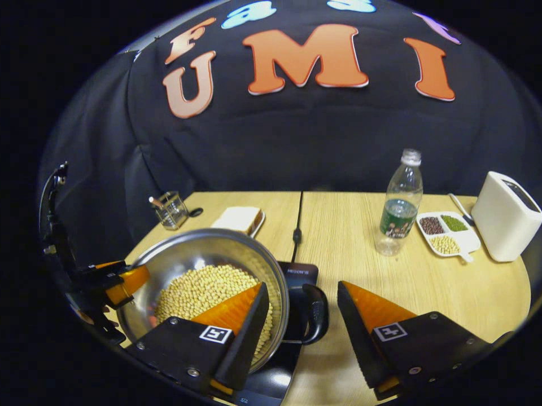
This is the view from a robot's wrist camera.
which farther pixel (231, 133) or the wooden table at (344, 225)	pixel (231, 133)
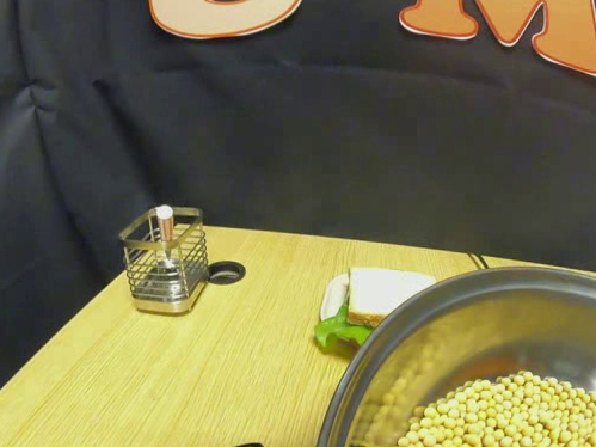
which farther pixel (546, 178) or the pot at (538, 362)	pixel (546, 178)
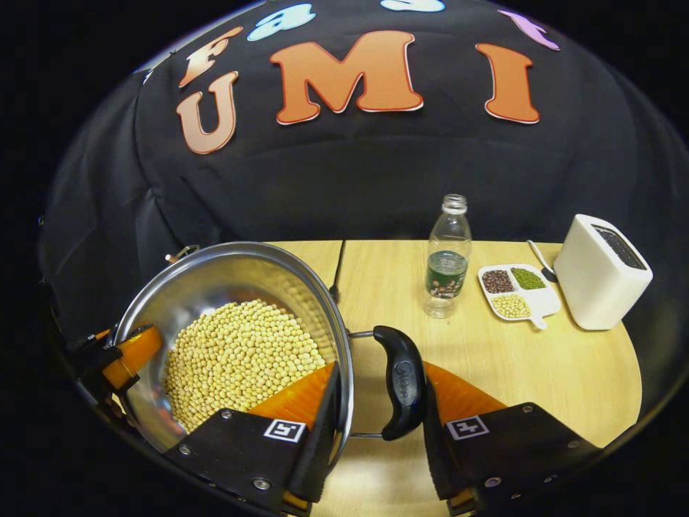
which farther the counter at (557, 373) or pixel (331, 250)	pixel (331, 250)
